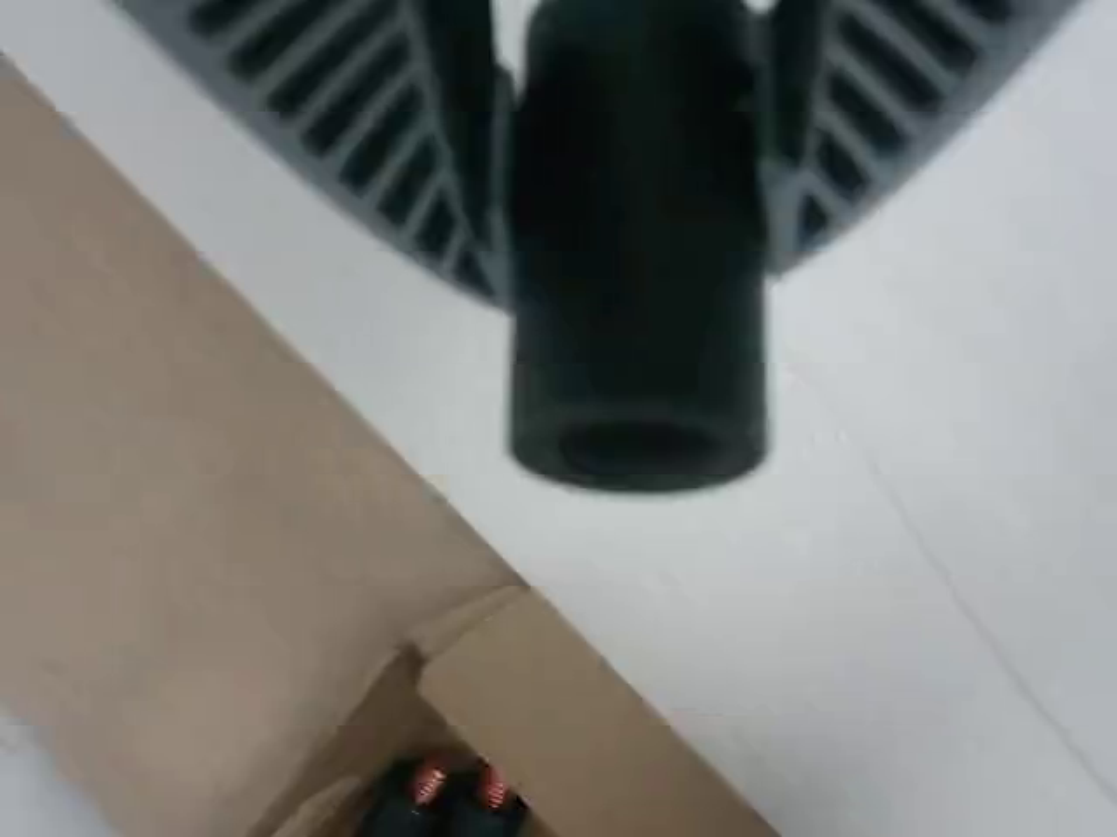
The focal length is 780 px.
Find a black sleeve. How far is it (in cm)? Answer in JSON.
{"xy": [637, 349], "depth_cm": 5.8}
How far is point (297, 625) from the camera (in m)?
0.270
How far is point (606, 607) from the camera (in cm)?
29.3
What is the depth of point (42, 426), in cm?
27.2
